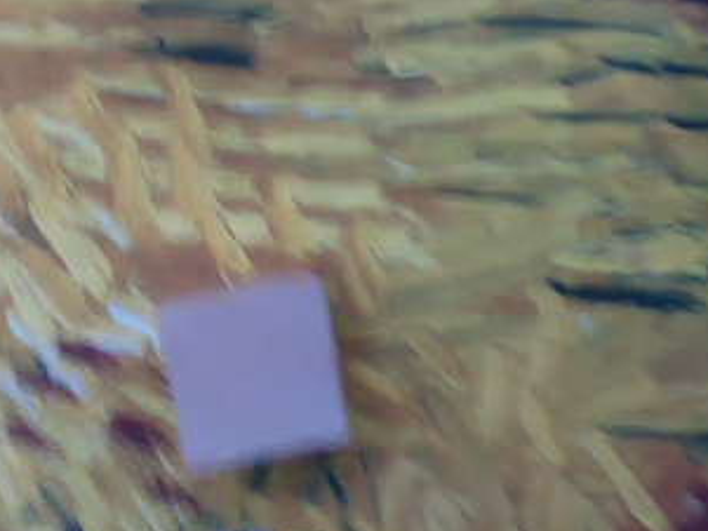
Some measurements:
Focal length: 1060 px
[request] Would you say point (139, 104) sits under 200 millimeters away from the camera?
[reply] no
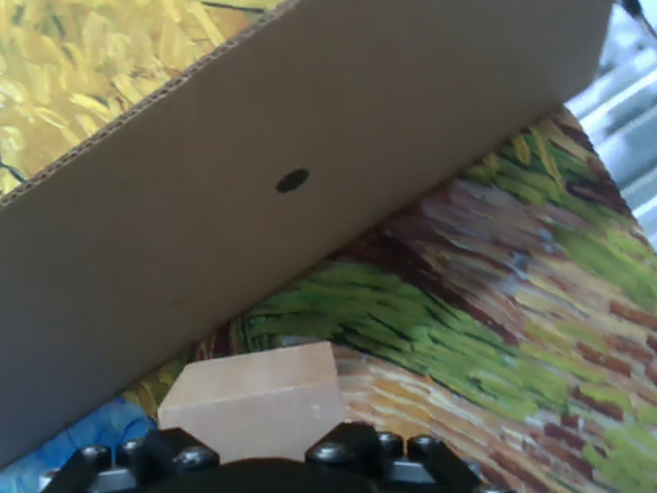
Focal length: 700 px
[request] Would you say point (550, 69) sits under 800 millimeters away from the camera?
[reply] yes
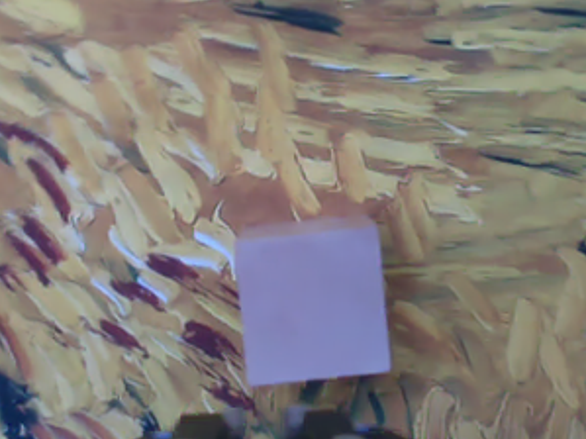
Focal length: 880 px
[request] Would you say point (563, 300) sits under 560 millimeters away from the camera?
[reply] yes
